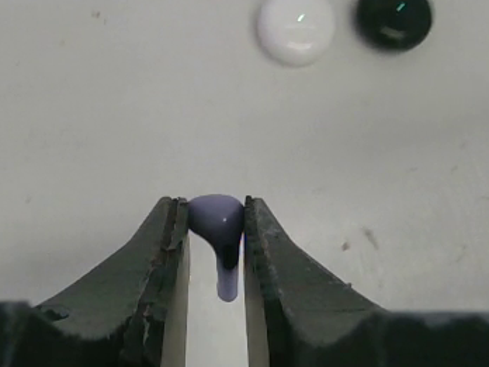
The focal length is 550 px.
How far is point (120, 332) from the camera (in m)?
0.06
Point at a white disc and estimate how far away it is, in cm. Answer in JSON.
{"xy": [295, 23], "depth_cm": 33.5}
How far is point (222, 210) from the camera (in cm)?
14.0
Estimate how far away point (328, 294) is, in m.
0.08
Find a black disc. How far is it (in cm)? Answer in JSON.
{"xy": [392, 16], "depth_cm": 34.0}
